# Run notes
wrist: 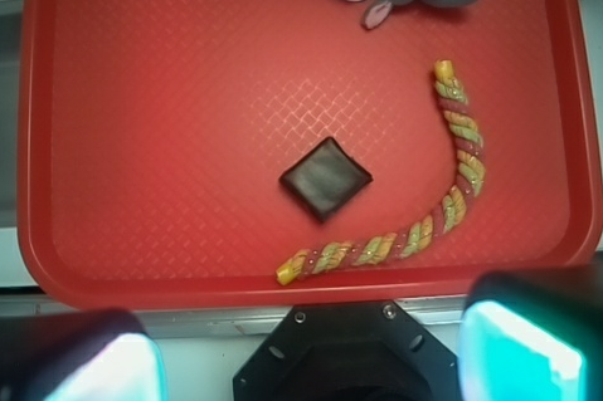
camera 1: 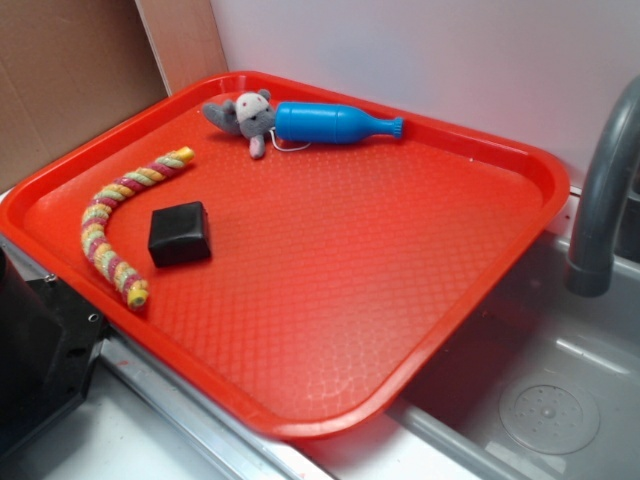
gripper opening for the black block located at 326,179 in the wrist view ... 41 millimeters
